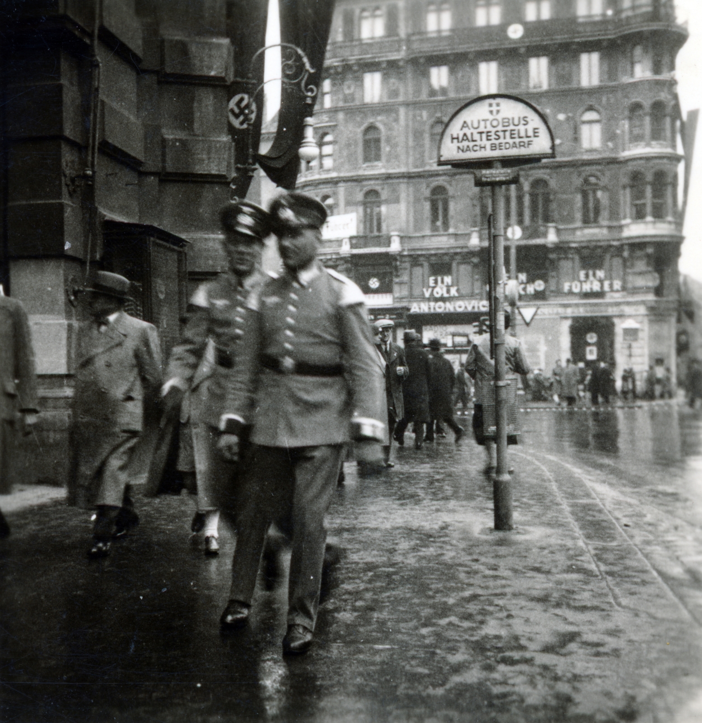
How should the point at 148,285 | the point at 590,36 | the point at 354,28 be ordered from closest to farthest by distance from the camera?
the point at 148,285
the point at 590,36
the point at 354,28

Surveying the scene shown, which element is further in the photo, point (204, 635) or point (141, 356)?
point (141, 356)

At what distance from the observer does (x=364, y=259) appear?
4128 cm

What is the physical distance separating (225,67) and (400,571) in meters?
7.19

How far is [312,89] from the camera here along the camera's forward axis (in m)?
11.1

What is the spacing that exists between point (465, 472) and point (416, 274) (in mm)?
30741

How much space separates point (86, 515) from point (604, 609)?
412 centimetres

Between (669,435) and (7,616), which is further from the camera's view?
(669,435)

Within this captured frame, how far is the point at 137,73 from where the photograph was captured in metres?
9.33

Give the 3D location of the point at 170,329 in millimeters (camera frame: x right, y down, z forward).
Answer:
(-2057, -367, 9398)

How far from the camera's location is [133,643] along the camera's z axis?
11.7ft

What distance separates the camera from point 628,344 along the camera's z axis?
3894cm

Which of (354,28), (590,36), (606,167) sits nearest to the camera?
(590,36)

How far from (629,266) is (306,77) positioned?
3094 cm

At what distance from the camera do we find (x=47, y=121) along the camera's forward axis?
7.38 metres

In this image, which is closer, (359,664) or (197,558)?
(359,664)

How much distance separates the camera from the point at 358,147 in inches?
1281

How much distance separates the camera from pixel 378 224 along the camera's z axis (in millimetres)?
40625

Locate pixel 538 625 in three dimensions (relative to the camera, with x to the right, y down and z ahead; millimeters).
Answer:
(875, 1229, 3855)

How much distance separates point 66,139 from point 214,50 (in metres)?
3.09

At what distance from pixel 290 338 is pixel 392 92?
19.7 meters

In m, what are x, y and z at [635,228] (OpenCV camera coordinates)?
(12.80, -5.96, 37.16)

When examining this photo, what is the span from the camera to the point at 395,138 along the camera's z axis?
2680 centimetres
